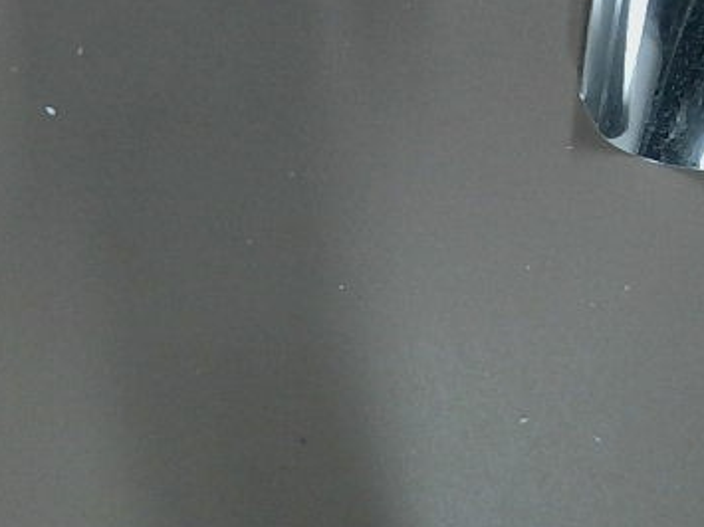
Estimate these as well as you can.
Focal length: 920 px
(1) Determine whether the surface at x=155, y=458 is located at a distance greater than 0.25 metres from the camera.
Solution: yes
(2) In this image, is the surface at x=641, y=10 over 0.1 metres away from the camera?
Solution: yes
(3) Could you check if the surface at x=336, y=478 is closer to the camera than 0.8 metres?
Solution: yes
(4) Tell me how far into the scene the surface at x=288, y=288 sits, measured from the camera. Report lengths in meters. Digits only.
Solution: 0.331
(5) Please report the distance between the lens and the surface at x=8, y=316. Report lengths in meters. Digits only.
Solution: 0.342
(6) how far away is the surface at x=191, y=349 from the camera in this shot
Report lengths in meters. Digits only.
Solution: 0.338
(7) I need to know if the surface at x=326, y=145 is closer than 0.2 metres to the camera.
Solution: no
